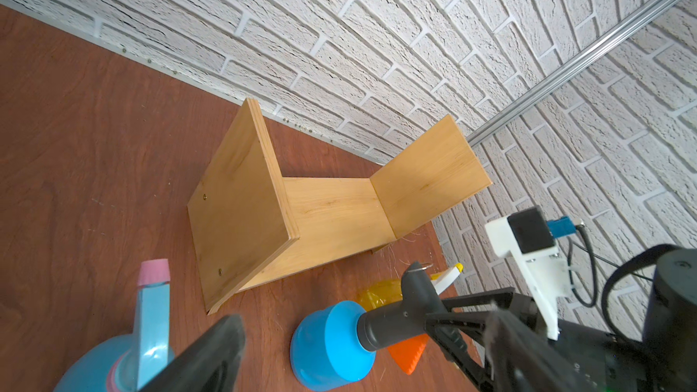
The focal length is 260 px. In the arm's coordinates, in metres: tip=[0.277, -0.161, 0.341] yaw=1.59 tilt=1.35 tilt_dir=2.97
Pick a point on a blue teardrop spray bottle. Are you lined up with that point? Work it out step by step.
Blue teardrop spray bottle: pixel (97, 370)
Spot straight below the gripper: below the image
Gap right in the image: about -0.066 m
Gap up in the image: about 0.013 m
Image right, in the arm's axes = (cos(yaw), sin(yaw)) = (cos(1.59), sin(1.59)) = (-0.019, 1.000)
Image up, in the arm's axes = (-sin(yaw), cos(yaw)) = (-1.000, -0.019)
Move = gap right * image right + gap up * image up = -0.066 * (-0.019, 1.000) + 0.013 * (-1.000, -0.019) = (-0.012, -0.066) m
Target = tip + move = (0.277, -0.161) + (-0.012, -0.066) = (0.265, -0.227) m
Length of the move = sqrt((-0.012)^2 + (-0.066)^2) = 0.067 m
Lined up (within 0.02 m)? 0.067 >= 0.02, so no
